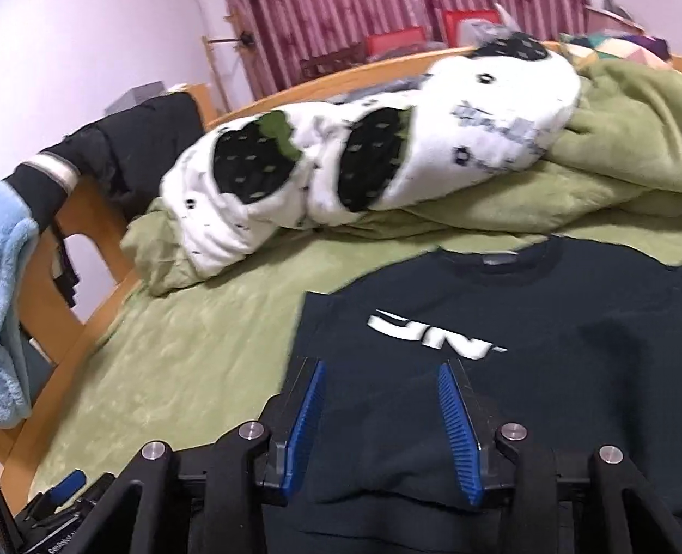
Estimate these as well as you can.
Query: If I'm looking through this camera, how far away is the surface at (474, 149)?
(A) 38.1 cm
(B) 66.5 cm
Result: (A)
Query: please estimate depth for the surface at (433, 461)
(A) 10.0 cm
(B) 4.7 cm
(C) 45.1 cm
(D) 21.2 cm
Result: (D)
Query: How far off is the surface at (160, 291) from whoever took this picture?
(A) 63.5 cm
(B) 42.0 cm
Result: (A)
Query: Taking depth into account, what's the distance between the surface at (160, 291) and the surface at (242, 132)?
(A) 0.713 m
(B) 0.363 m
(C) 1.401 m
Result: (B)
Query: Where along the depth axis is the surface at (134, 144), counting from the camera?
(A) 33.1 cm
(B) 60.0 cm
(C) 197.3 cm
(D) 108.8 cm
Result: (B)
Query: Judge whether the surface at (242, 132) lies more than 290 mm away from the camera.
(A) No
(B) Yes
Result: (B)
